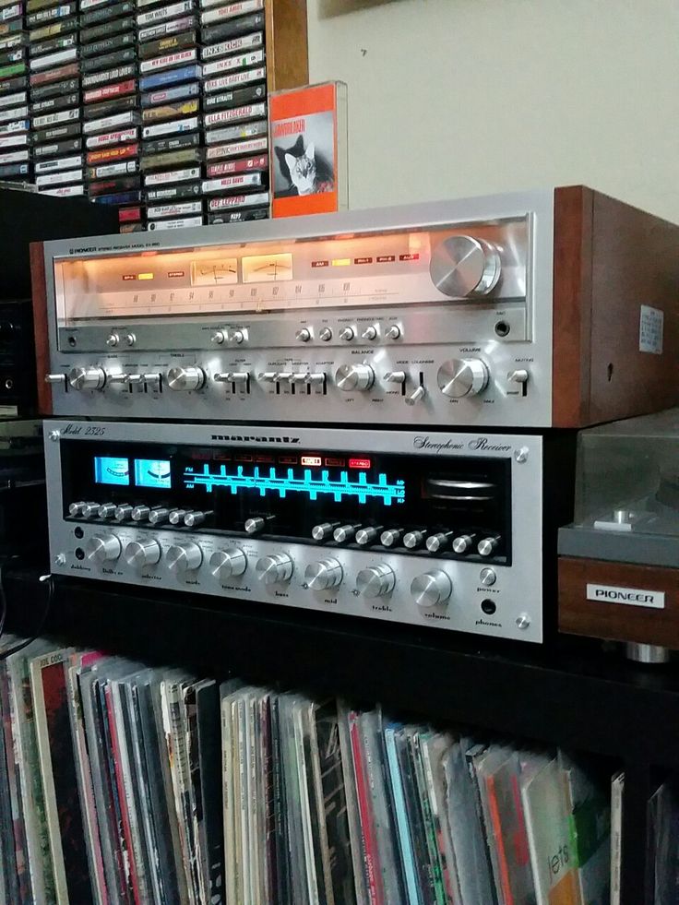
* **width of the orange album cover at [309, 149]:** 62 millimeters.
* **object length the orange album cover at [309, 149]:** 107 millimeters.
